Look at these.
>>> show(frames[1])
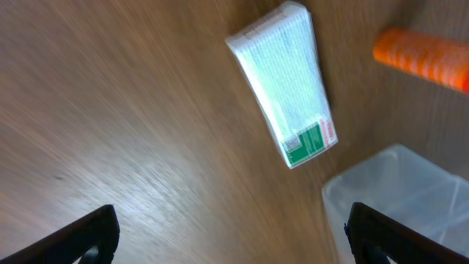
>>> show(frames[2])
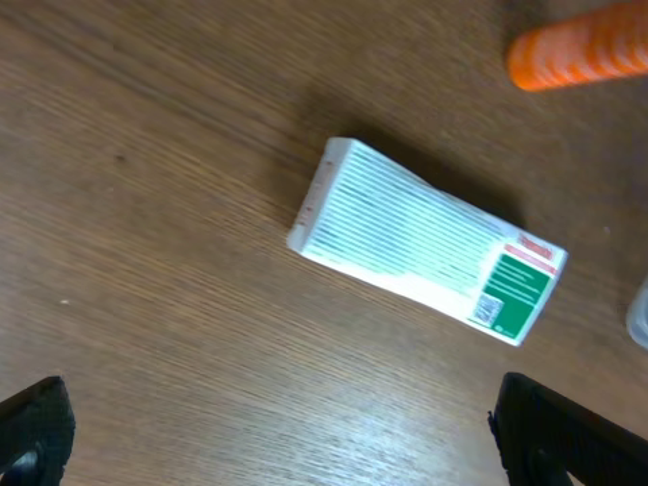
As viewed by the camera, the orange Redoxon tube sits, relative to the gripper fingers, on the right.
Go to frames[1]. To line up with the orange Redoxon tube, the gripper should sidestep right.
